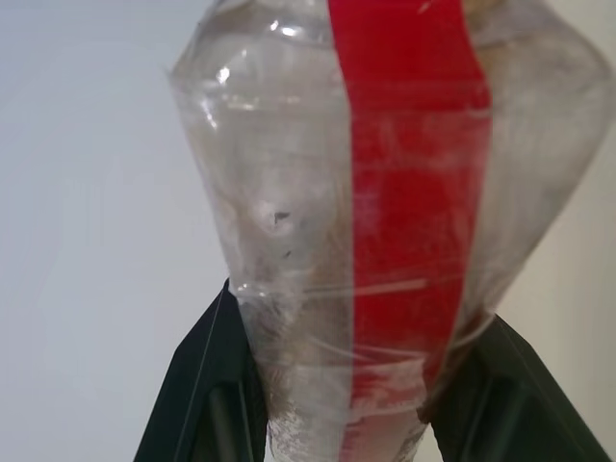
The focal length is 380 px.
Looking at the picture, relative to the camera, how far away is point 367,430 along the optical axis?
0.226 feet

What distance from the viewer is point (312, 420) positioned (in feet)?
0.230

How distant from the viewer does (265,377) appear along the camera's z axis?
0.069 meters

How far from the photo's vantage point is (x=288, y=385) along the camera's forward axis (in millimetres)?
68

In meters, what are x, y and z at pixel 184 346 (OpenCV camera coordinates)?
(-0.023, 0.021, 0.068)

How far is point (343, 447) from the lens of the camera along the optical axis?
0.072 meters

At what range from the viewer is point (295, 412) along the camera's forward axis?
71mm

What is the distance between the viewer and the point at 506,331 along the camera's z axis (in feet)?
0.249

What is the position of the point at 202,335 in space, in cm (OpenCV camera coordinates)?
(-2.0, 1.9, 6.9)

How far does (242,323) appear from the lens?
0.069m

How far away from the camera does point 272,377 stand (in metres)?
0.069
